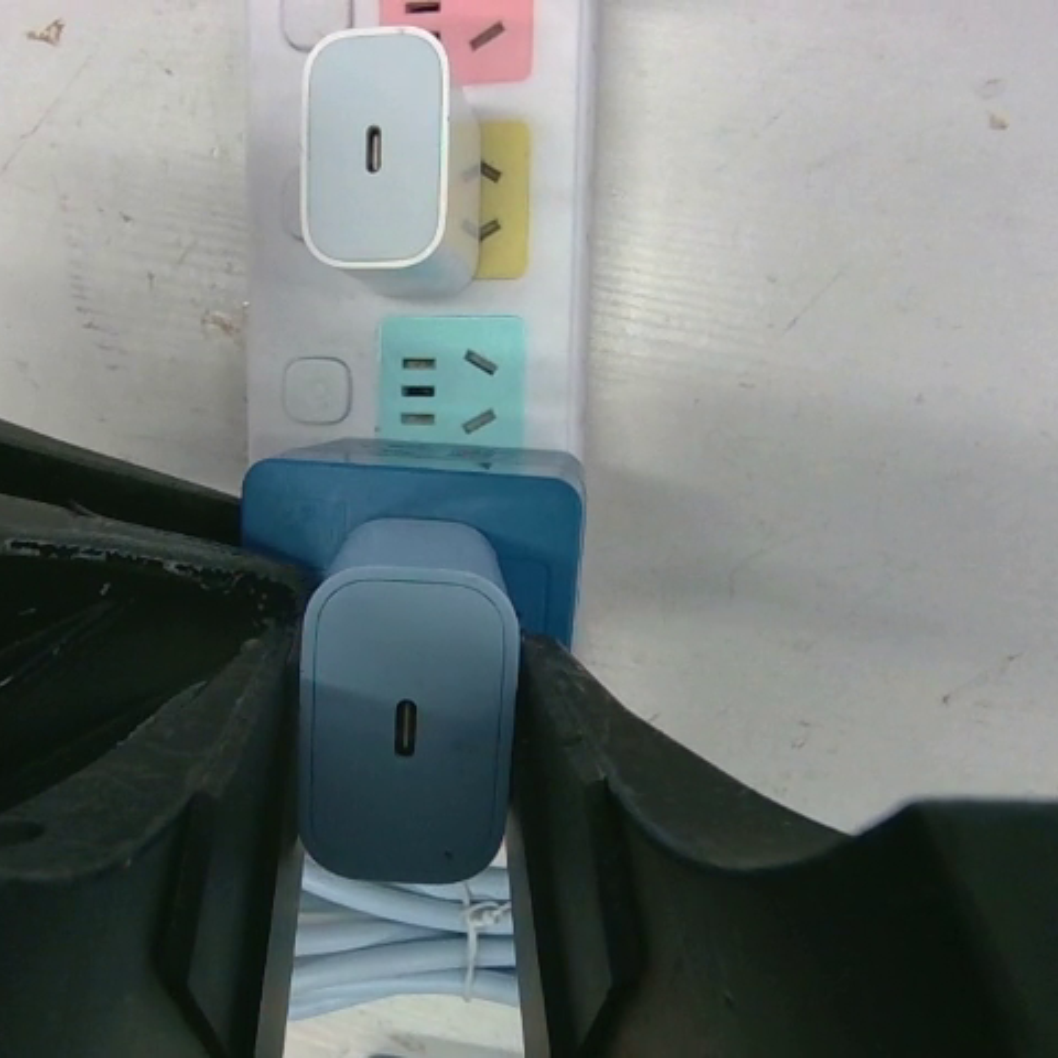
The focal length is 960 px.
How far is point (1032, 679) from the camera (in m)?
0.228
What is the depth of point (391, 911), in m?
0.243
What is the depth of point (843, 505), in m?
0.232
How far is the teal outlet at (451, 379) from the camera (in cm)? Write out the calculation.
Actual span ≈ 3.3 cm
Opposite edges: (380, 377), (524, 382)
Apparent span = sqrt((524 - 380)^2 + (382 - 377)^2) = 144 px
Distance from the camera = focal length * actual span / apparent span = 960 * 3.3 / 144 = 22.0 cm
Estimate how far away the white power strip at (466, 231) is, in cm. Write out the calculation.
Actual span ≈ 7.9 cm
Opposite edges: (254, 231), (587, 231)
Apparent span = 587 - 254 = 333 px
Distance from the camera = focal length * actual span / apparent span = 960 * 7.9 / 333 = 22.8 cm
